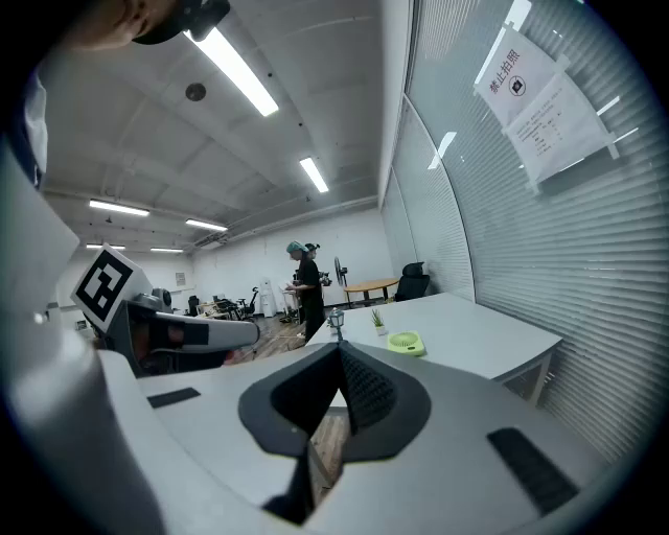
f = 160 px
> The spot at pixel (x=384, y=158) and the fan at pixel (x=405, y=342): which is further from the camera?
the spot at pixel (x=384, y=158)
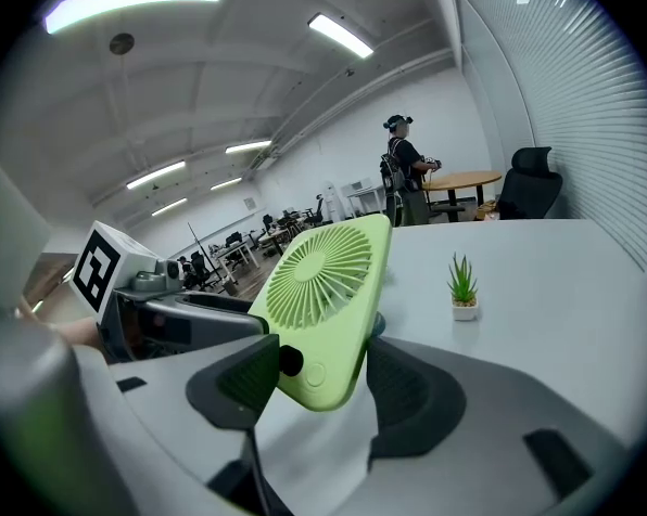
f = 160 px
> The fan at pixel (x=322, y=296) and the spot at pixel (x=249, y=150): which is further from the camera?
the spot at pixel (x=249, y=150)
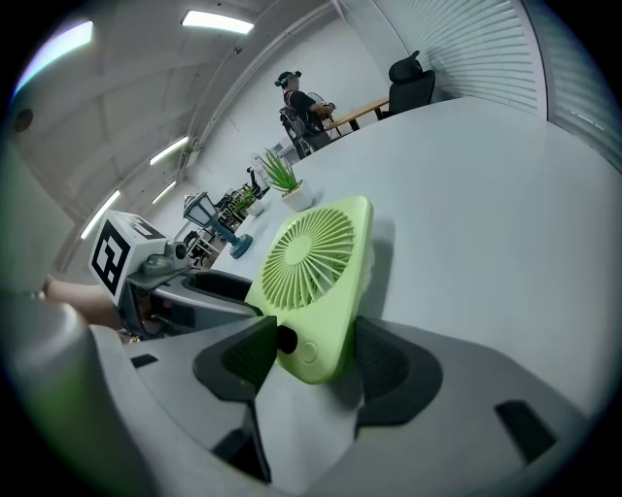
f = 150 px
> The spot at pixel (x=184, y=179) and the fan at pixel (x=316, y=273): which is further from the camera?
the spot at pixel (x=184, y=179)
